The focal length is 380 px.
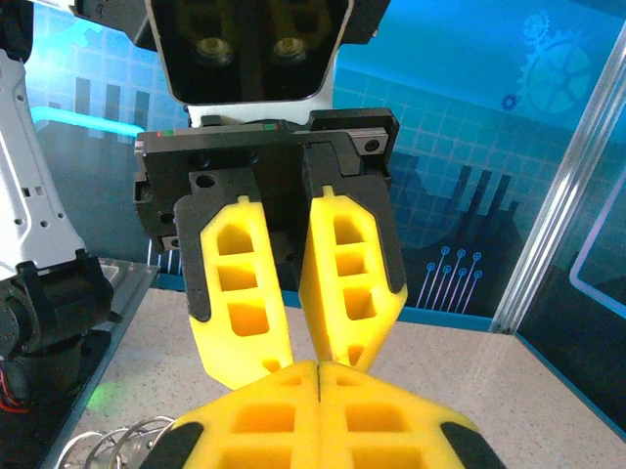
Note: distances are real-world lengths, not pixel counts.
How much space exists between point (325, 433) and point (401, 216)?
69.3 centimetres

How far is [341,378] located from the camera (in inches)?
3.21

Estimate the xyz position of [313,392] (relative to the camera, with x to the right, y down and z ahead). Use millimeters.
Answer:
(0, 30, 74)

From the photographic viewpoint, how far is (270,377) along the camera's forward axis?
0.08 metres

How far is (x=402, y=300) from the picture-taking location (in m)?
0.12

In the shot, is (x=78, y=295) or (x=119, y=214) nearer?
(x=78, y=295)

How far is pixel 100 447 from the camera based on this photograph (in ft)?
1.15

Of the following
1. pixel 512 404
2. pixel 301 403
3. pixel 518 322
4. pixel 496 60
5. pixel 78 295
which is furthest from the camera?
pixel 518 322

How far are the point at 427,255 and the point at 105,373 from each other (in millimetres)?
585

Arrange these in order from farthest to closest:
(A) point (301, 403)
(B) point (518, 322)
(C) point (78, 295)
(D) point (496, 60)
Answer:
1. (B) point (518, 322)
2. (D) point (496, 60)
3. (C) point (78, 295)
4. (A) point (301, 403)

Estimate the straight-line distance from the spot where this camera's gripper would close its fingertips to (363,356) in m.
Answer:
0.02

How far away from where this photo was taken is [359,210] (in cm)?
12.4

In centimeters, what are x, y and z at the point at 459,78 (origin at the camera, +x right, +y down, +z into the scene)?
(24.9, -27.5, 65.3)

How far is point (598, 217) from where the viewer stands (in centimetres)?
68.0

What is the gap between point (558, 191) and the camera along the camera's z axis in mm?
733

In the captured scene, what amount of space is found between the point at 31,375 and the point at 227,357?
36.0cm

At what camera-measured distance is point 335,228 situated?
0.12 meters

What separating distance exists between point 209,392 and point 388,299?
39.7 cm

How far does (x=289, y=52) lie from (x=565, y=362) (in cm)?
80.8

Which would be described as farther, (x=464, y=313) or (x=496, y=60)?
(x=464, y=313)

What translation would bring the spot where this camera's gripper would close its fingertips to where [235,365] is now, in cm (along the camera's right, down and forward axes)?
(-2.2, -0.1, 0.9)

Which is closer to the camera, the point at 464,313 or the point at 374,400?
the point at 374,400

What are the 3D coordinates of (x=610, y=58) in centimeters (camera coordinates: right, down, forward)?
(52.2, -31.8, 66.9)

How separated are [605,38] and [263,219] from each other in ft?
2.70

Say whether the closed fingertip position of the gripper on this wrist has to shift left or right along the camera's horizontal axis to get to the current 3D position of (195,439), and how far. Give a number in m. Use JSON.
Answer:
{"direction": "left", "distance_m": 0.020}

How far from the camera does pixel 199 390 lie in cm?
44.7

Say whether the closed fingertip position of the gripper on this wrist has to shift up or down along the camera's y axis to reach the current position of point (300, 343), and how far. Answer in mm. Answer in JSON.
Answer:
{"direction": "down", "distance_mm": 125}
